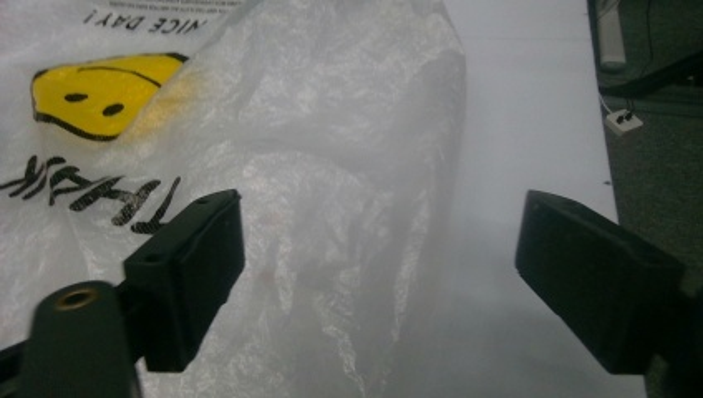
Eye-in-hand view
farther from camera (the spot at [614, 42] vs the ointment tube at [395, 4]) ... not visible
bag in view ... yes
